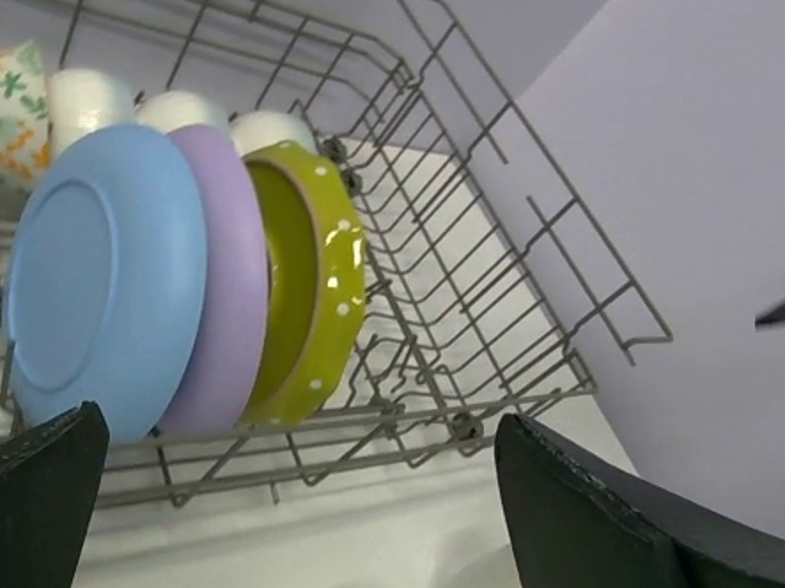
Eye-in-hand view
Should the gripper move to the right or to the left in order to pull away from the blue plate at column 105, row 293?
right
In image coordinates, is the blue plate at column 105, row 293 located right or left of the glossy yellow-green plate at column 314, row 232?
left
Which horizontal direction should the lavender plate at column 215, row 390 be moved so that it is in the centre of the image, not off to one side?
right
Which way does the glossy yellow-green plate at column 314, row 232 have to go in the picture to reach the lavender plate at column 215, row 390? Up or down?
down
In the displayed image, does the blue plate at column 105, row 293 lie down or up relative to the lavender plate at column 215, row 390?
up
